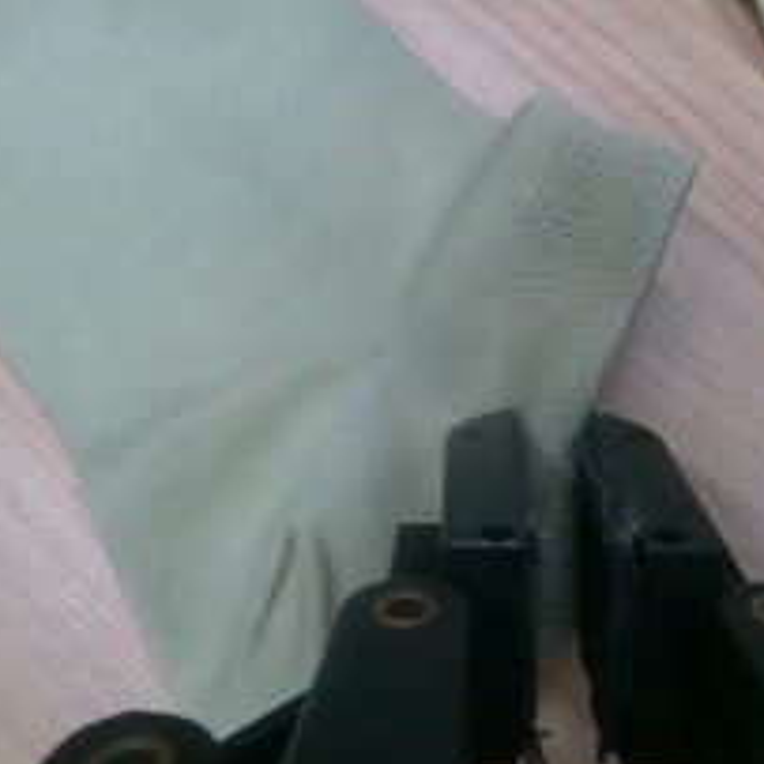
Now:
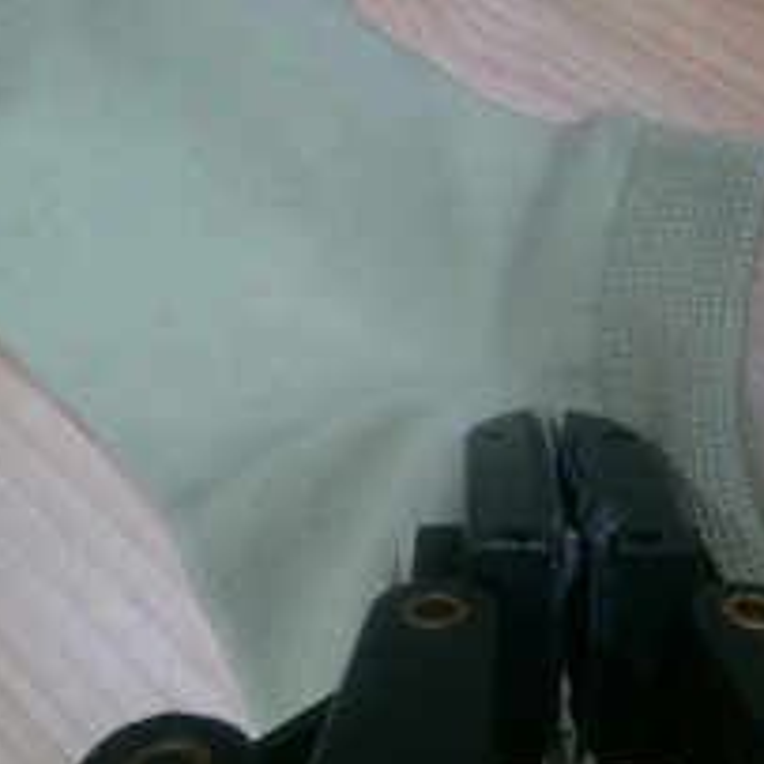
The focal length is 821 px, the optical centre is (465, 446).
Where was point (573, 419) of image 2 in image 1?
moved
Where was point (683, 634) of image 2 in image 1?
on the gripper
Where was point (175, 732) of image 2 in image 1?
on the gripper
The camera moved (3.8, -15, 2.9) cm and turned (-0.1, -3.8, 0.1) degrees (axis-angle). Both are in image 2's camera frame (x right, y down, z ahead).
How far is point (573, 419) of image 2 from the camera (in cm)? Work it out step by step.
Same point in image 1: it moved, so can't triangulate
Estimated depth: about 9.4 cm
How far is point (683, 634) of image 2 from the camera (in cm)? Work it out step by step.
Same point in image 1: it moves with the camera, so can't triangulate
Estimated depth: about 7.3 cm
